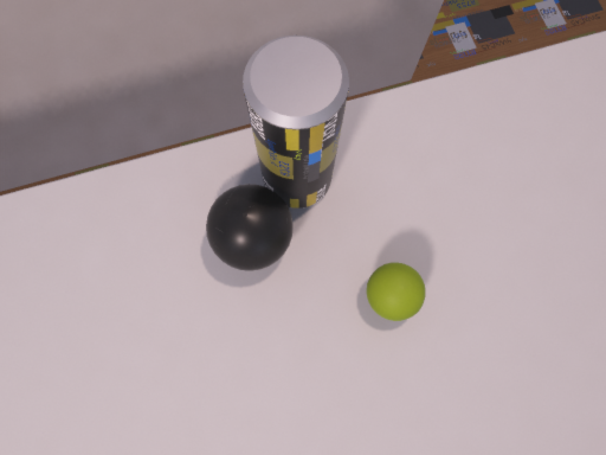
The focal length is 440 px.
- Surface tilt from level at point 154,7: 90 degrees
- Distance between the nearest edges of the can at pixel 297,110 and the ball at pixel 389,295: 67 mm
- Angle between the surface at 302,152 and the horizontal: 90 degrees
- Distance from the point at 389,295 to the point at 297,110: 137 mm
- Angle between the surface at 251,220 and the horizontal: 11 degrees
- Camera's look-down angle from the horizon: 75 degrees
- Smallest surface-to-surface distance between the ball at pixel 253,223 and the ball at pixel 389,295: 60 mm
